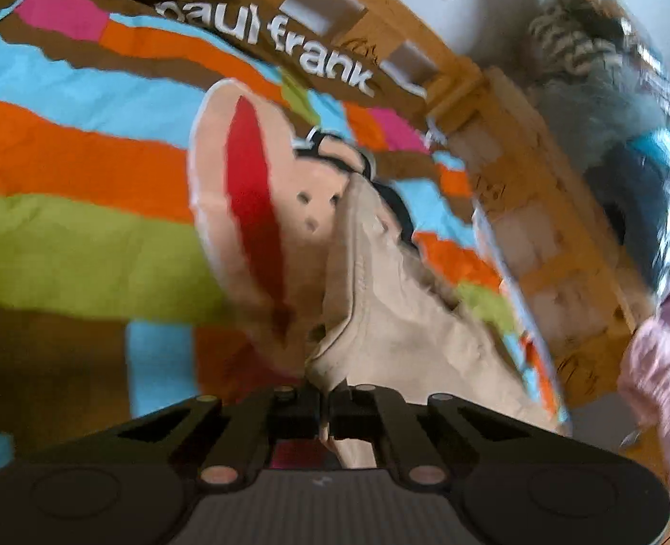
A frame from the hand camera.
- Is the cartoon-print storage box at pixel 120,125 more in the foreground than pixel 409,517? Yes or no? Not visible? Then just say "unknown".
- unknown
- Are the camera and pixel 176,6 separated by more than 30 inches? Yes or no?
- No.
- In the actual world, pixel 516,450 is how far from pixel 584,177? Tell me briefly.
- A straight line from pixel 516,450 to pixel 584,177 would be 29 inches long.
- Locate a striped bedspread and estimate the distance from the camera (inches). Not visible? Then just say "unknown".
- 62,155, 8 inches
